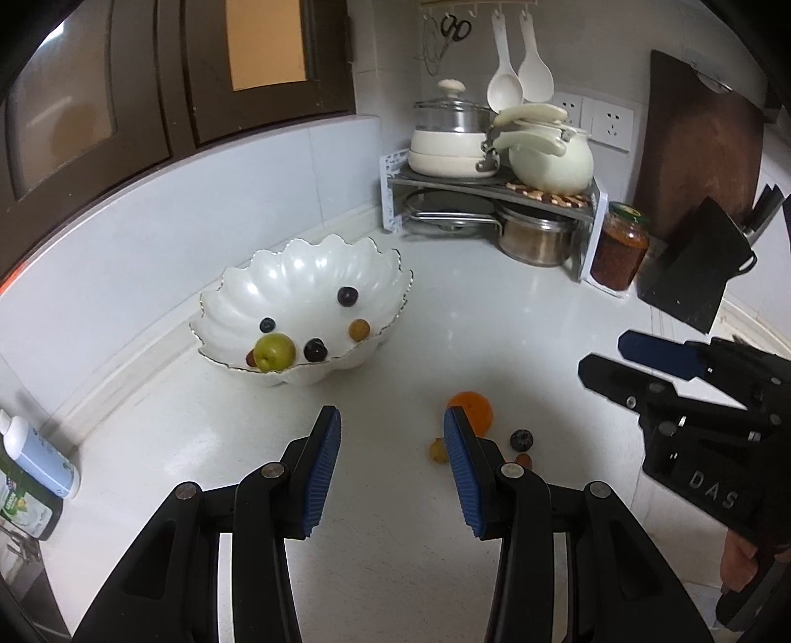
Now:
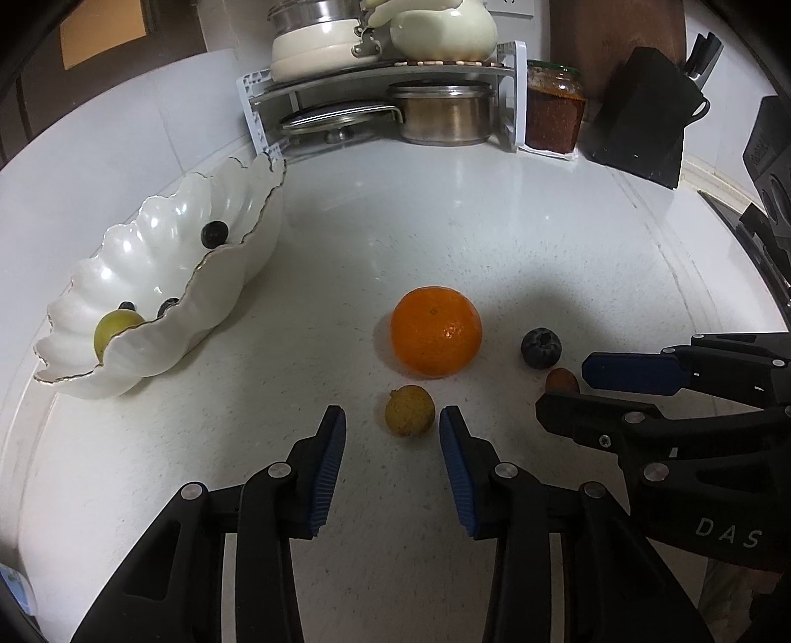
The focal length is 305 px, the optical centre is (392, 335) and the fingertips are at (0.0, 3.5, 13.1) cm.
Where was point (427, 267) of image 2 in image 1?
[489, 349]
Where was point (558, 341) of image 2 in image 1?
[531, 439]
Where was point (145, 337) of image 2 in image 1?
[308, 369]
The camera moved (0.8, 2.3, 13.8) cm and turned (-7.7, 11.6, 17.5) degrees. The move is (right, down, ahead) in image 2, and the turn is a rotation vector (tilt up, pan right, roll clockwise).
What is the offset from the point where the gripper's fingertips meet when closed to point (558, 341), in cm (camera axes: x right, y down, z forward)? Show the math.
Match in image 1: (531, 439)
Lens distortion: too large to triangulate
Depth by eye ≈ 14.3 cm
Right of the camera ≈ 8.7 cm
Down from the camera ≈ 0.3 cm
Offset = (right, down, depth) - fingertips = (8.7, 0.3, 14.3) - (0.0, 3.5, 13.1) = (8.7, -3.2, 1.2) cm
Between the fingers? no
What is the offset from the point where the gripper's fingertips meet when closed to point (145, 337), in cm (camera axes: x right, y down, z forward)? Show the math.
Match in image 1: (308, 369)
Lens distortion: too large to triangulate
Depth by eye ≈ 11.5 cm
Right of the camera ≈ -12.3 cm
Down from the camera ≈ 0.1 cm
Offset = (right, down, depth) - fingertips = (-12.3, 0.1, 11.5) - (0.0, 3.5, 13.1) = (-12.3, -3.4, -1.6) cm
Between the fingers? no
